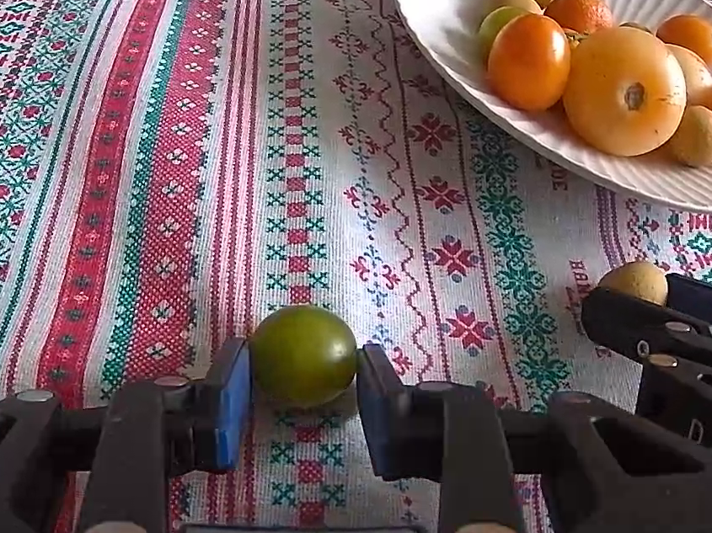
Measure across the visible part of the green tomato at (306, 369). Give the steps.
Real size: about 2.6 cm
Edges: (297, 305), (312, 409)
Size in pixels = sqrt((312 - 297)^2 + (409 - 305)^2) = 105 px
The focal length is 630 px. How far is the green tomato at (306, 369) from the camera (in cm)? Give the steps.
Distance from the camera = focal length * real size / size in pixels = 630 * 2.6 / 105 = 15.6 cm
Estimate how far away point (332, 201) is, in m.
0.211
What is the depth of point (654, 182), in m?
0.207
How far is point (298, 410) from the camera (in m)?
0.163
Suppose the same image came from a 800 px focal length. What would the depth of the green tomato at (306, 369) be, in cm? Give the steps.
Distance from the camera = focal length * real size / size in pixels = 800 * 2.6 / 105 = 19.8 cm
